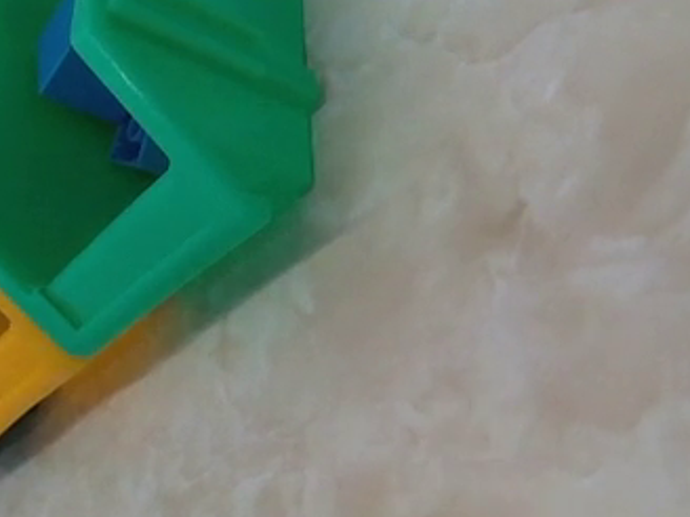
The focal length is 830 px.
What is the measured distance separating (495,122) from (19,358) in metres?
0.221

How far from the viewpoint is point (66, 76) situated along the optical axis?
12.84 inches

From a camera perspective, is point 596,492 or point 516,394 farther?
point 516,394

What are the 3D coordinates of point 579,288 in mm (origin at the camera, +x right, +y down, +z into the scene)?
(50, 6, 172)

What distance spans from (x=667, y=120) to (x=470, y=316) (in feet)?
0.214

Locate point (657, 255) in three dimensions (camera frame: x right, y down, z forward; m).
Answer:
(0.062, -0.001, 0.158)

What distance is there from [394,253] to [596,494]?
94 millimetres

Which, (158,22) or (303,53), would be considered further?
(303,53)

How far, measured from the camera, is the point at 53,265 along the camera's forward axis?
1.037ft

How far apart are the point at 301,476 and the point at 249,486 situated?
0.094 feet

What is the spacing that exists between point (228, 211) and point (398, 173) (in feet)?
0.160

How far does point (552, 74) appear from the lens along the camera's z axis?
195 millimetres

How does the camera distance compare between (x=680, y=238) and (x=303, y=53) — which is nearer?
(x=680, y=238)

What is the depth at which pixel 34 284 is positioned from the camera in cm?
30.9

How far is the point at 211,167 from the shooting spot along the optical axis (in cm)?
23.5

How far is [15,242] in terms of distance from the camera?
312 mm

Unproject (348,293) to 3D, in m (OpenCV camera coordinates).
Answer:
(0.002, 0.010, 0.242)

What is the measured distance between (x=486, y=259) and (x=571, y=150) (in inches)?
1.30

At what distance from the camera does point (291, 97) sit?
272 millimetres

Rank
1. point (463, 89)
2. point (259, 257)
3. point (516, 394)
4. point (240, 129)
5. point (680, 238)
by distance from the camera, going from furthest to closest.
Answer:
1. point (259, 257)
2. point (240, 129)
3. point (463, 89)
4. point (516, 394)
5. point (680, 238)

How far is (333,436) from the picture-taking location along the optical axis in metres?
0.231

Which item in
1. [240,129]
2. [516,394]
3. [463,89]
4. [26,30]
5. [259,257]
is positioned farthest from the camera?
[26,30]

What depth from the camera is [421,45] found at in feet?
0.793
